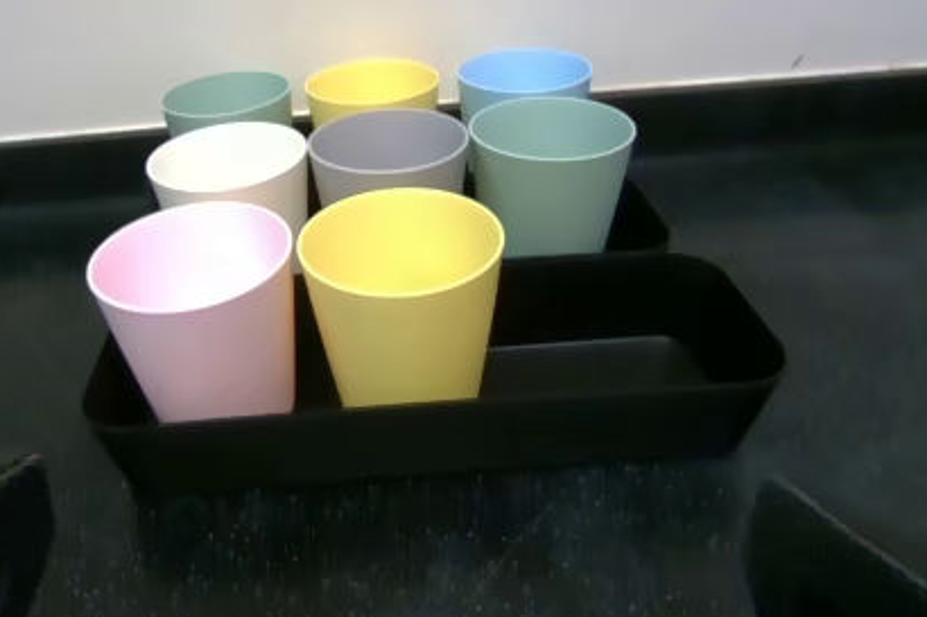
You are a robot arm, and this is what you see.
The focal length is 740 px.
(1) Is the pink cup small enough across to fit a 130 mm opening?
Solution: Yes
